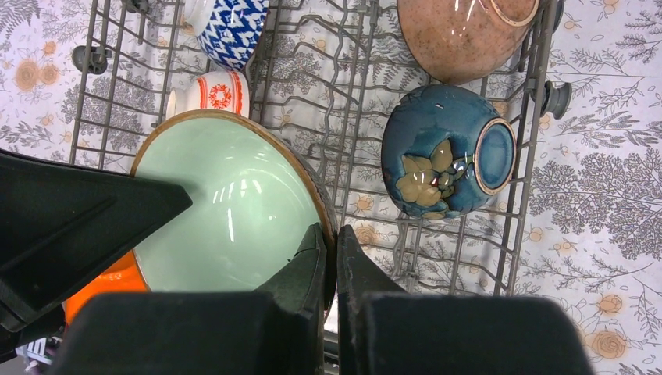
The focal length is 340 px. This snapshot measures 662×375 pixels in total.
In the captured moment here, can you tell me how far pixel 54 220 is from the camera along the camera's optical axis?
5.56 inches

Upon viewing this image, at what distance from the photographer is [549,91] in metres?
0.262

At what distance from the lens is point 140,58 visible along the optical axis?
1.475ft

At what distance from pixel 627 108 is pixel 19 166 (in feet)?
1.509

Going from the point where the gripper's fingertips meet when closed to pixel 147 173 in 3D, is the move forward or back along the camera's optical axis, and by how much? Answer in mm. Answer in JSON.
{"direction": "forward", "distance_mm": 21}

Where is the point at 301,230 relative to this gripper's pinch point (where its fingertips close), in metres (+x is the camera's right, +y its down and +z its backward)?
(-0.016, 0.002, -0.024)

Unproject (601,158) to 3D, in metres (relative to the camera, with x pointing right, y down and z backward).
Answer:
(0.265, -0.032, -0.330)

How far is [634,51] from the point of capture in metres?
0.326

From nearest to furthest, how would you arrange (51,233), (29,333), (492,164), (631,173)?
1. (51,233)
2. (492,164)
3. (631,173)
4. (29,333)

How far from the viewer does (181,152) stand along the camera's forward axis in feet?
0.547

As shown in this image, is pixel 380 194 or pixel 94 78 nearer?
pixel 380 194

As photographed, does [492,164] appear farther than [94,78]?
No

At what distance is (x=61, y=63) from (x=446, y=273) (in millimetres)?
592

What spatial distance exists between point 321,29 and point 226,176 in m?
0.284

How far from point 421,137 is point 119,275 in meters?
0.310

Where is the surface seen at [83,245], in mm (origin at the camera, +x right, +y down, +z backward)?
(-111, 24, -149)

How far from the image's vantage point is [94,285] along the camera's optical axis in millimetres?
322

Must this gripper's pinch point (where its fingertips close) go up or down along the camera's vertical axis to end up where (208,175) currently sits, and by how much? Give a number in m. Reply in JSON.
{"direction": "up", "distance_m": 0.027}

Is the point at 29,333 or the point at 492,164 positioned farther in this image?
the point at 29,333

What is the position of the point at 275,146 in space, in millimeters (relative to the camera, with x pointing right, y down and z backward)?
(-23, -17, -131)

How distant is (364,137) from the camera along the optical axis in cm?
38.2

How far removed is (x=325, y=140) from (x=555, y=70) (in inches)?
9.82

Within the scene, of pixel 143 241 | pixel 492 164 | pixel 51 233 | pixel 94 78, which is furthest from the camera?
pixel 94 78

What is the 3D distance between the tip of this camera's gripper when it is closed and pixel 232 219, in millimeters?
70

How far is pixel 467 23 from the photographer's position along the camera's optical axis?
259 mm

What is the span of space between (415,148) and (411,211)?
2.40 inches

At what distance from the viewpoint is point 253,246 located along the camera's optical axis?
188 millimetres
